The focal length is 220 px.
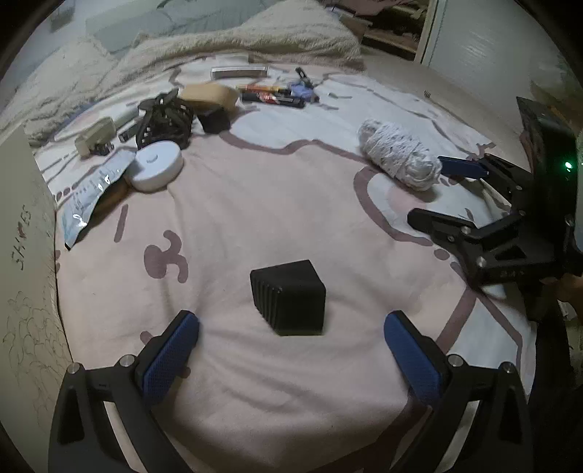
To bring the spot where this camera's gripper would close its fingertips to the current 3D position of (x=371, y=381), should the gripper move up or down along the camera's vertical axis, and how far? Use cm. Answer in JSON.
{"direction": "down", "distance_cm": 2.5}

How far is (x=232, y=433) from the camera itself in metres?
0.069

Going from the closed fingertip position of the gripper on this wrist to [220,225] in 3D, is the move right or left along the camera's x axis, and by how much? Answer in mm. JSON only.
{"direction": "left", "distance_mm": 41}

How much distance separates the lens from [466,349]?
0.287 feet

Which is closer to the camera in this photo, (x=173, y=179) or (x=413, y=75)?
(x=173, y=179)

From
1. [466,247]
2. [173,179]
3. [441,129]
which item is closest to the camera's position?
[466,247]

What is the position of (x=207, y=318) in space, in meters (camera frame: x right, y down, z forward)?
(-0.039, 0.033, 0.099)

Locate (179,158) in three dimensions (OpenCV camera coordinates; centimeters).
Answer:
(-9.0, -7.6, 15.8)

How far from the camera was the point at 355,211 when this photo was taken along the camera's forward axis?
141 mm

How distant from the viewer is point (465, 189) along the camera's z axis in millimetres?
169

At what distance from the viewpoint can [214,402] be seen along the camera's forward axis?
0.077 metres

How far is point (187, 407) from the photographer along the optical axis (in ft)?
0.241

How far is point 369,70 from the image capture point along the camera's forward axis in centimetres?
48.4

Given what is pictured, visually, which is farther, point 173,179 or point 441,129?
point 441,129

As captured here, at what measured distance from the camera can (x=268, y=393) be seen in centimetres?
8.1

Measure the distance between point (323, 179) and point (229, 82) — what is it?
29.0 cm

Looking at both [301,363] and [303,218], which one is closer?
[301,363]

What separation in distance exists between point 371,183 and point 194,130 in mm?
182

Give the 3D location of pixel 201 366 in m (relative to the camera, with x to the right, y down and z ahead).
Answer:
(-0.039, 0.052, 0.085)

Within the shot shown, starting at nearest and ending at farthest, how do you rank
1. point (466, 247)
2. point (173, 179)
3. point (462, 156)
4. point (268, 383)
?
point (268, 383) < point (466, 247) < point (173, 179) < point (462, 156)

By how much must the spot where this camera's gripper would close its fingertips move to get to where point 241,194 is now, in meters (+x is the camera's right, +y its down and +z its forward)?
(-0.032, -0.072, 0.013)

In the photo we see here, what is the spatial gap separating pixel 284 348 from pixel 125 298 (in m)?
0.092

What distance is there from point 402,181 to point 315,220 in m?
0.092

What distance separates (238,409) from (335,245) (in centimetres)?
9.9

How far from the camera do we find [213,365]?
87 millimetres

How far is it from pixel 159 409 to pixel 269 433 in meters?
0.052

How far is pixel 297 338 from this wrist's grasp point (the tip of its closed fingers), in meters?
0.034
